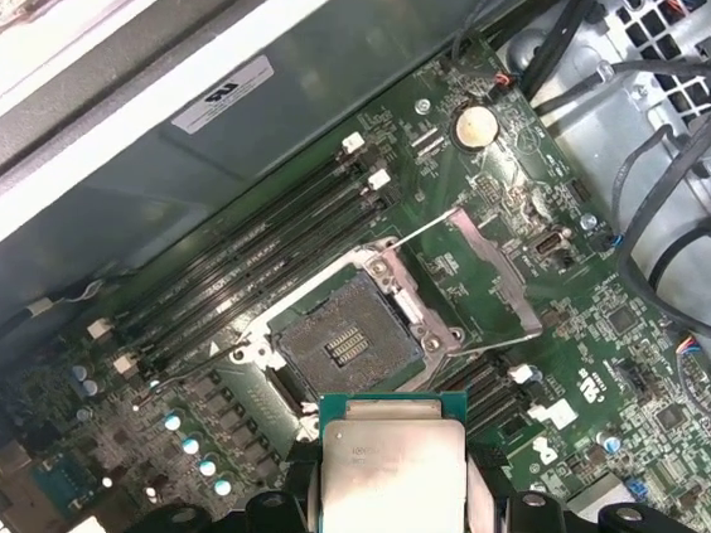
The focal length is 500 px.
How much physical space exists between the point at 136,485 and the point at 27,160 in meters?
0.21

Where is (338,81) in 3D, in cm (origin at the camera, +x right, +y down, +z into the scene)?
(-0.6, -7.1, 19.1)

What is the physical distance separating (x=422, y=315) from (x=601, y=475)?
5.14 inches

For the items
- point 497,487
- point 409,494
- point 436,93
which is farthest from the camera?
point 436,93

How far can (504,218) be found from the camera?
0.25 metres

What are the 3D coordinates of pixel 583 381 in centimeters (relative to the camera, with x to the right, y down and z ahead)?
(11.8, 6.0, 25.5)

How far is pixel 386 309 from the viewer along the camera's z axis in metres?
0.25

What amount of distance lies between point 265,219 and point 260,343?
6.1 cm

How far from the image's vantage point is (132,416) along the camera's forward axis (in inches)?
10.05

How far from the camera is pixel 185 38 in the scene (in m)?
0.10

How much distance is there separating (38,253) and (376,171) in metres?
0.15

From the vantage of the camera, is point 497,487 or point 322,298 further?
point 322,298

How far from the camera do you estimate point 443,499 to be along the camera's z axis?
143 millimetres

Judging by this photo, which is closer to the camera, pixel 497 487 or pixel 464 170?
pixel 497 487

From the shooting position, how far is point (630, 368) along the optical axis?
9.96 inches

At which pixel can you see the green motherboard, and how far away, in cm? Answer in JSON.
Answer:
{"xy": [567, 342], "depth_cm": 25.4}

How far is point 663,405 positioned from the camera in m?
0.26

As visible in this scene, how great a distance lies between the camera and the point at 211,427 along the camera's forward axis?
0.26 m

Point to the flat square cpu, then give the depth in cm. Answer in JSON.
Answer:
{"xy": [393, 485], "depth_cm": 14.3}
